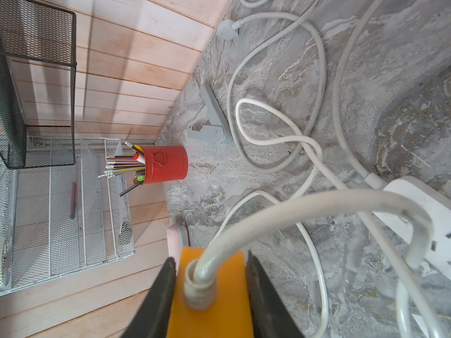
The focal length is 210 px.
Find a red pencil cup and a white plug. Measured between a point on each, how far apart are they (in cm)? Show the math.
Red pencil cup: pixel (166, 159), depth ≈ 52.6 cm
White plug: pixel (228, 33), depth ≈ 37.7 cm
Gap in the image plane ≈ 26.4 cm
Depth gap = 52.6 - 37.7 = 14.9 cm
Total distance = √(gap in the image plane² + depth gap²) = √(26.4² + 14.9²) = 30.3 cm
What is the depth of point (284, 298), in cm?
31.4
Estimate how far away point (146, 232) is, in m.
0.69
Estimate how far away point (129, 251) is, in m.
0.53
